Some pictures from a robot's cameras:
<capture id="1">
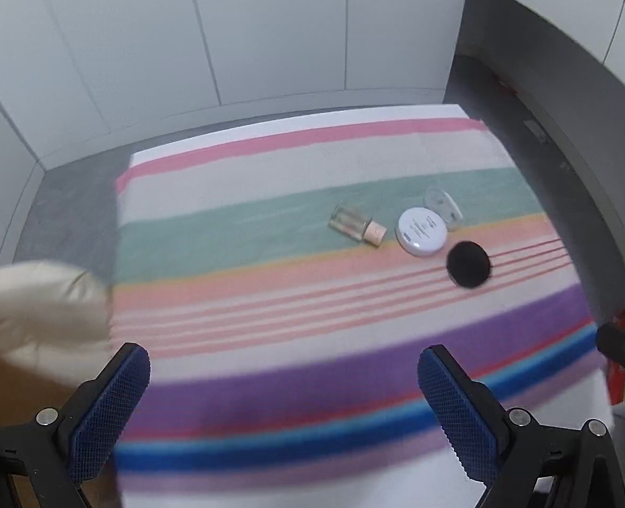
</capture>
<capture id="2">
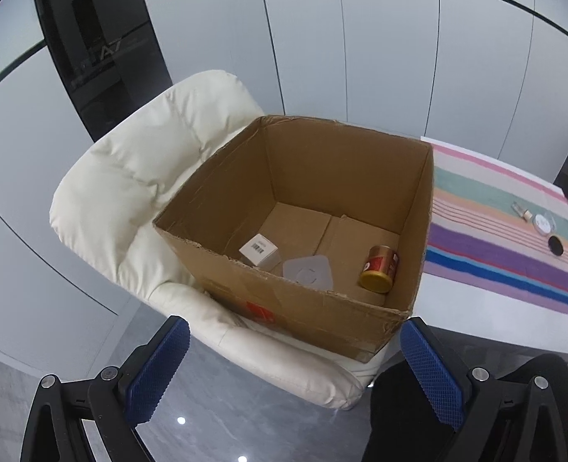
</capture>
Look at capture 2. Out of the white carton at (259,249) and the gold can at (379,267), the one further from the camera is the white carton.
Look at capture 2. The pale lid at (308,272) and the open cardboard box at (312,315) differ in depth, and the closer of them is the open cardboard box.
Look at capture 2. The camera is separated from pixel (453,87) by 35.7 inches.
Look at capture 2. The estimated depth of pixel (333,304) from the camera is 8.3 inches.
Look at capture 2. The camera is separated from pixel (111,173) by 14.0 inches.
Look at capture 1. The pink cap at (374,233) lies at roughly 12.9 inches from the camera.
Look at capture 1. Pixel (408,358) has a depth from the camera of 11.0 inches.
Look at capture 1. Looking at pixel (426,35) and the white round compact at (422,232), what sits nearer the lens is the white round compact at (422,232).
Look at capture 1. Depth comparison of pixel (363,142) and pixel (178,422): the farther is pixel (363,142).
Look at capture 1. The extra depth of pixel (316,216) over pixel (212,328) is 2.6 inches.
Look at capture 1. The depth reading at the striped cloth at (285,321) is 11.8 inches.
